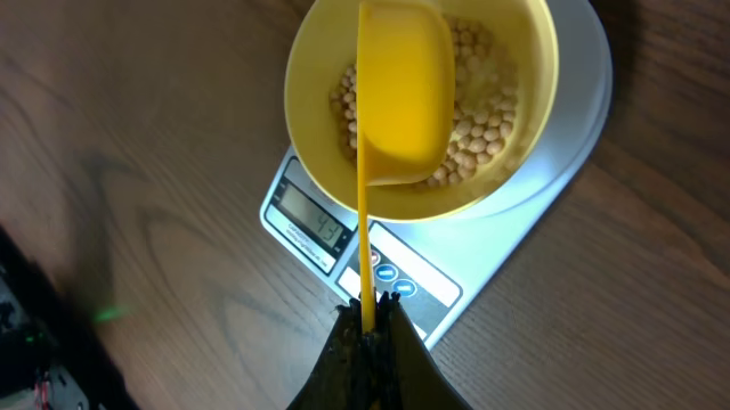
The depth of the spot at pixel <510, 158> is 16 centimetres.
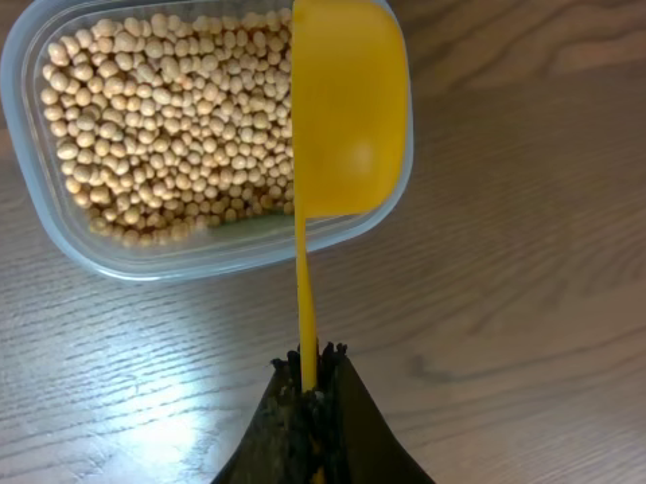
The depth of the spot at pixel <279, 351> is 29 centimetres.
